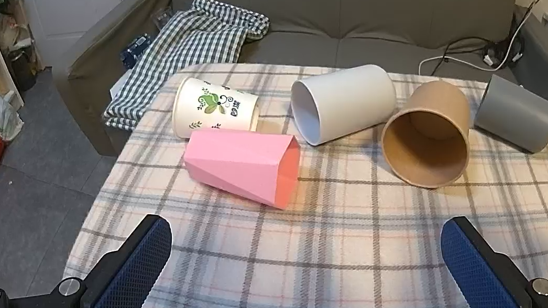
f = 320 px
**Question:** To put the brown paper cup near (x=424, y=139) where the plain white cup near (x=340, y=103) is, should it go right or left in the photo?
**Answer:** Left

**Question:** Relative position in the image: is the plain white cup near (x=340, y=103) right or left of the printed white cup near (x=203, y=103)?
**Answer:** Right

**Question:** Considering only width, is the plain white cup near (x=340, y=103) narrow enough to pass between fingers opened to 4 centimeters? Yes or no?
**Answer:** No

